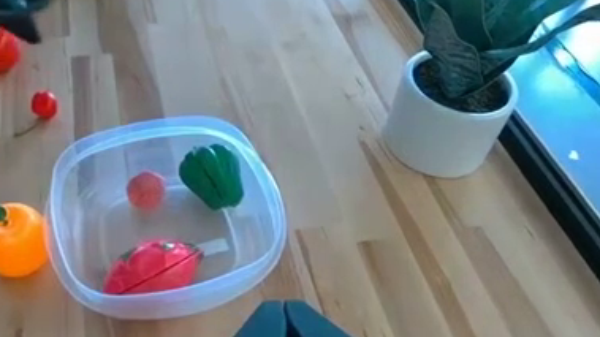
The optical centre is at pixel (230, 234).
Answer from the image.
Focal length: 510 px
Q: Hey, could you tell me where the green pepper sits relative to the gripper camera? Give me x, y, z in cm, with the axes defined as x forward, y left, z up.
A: [41.4, 2.0, 5.5]
